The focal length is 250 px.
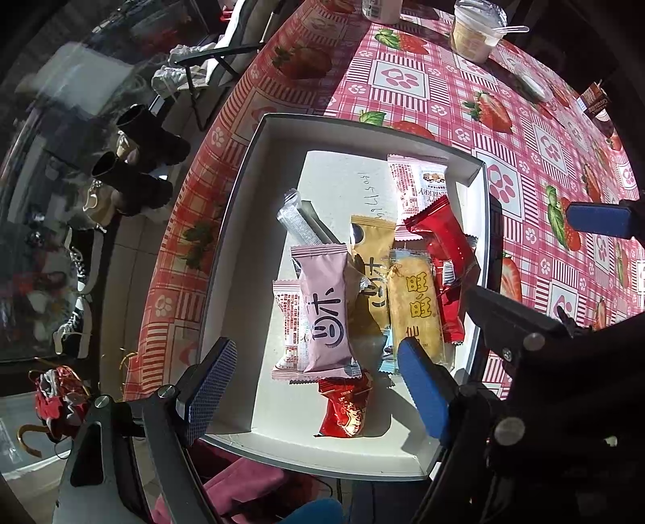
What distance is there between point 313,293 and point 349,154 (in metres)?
0.14

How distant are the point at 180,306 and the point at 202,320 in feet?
0.12

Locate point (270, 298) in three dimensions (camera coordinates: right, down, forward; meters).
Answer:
(-0.038, 0.020, 0.200)

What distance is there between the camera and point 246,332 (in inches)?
7.80

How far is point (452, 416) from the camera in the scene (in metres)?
0.06

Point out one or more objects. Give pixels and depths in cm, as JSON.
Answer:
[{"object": "pink packet", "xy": [326, 310], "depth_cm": 15.9}, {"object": "crumpled red wrapper", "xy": [345, 407], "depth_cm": 16.5}, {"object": "white cardboard box", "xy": [258, 201], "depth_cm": 20.8}, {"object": "yellow rice cracker", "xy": [417, 302], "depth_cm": 16.5}]

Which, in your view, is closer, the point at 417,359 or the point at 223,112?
the point at 417,359

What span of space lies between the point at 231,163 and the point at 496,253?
0.27 meters

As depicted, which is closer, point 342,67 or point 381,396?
point 381,396

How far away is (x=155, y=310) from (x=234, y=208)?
0.10 meters

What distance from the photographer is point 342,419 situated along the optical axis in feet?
0.55

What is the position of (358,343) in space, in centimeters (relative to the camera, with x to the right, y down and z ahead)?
(3.4, 5.6, 19.5)

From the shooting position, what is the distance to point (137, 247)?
2.425 ft

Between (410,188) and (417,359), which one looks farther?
(410,188)

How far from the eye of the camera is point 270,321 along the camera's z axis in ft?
0.65

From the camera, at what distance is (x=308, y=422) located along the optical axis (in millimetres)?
188

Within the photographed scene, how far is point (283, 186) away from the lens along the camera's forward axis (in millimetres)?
209

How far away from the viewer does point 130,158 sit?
1.884ft
